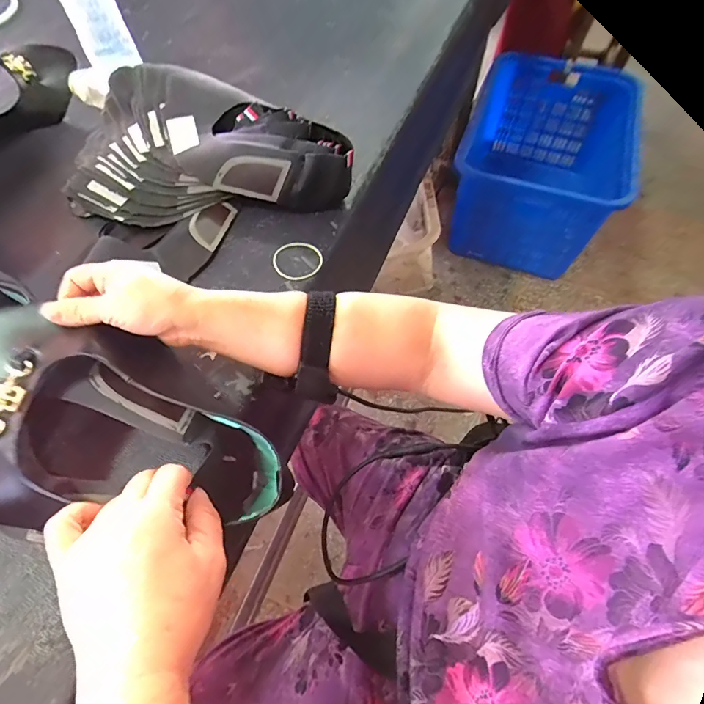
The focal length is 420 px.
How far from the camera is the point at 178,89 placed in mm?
480

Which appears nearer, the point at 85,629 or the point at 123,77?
the point at 85,629

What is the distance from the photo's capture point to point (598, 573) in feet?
0.672

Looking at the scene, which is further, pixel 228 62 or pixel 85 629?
pixel 228 62

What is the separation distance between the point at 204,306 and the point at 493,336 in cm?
19.4

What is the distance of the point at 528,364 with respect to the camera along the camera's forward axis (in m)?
0.237

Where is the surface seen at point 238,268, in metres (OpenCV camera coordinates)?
(-0.117, -0.087, 0.431)

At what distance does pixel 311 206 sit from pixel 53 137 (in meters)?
0.408

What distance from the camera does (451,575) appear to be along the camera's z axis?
0.820 feet

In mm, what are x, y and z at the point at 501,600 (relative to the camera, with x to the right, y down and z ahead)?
(80, 133, 222)

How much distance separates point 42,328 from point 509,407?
1.073ft

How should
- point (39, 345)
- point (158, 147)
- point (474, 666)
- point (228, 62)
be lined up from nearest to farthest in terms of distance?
point (474, 666) → point (39, 345) → point (158, 147) → point (228, 62)

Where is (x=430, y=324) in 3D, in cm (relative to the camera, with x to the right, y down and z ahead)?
(5.6, -2.0, 29.6)

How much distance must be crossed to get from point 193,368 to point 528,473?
0.278 m

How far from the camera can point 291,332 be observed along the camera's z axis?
29.3cm

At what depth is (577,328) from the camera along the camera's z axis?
22.8 centimetres

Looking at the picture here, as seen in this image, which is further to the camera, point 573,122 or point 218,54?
point 573,122

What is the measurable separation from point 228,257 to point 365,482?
303mm

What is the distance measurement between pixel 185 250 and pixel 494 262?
1.126 m

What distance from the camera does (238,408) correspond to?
354 mm

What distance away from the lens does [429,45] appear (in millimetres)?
730

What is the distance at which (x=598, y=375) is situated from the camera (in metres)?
0.210

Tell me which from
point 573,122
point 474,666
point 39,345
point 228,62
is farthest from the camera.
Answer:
point 573,122
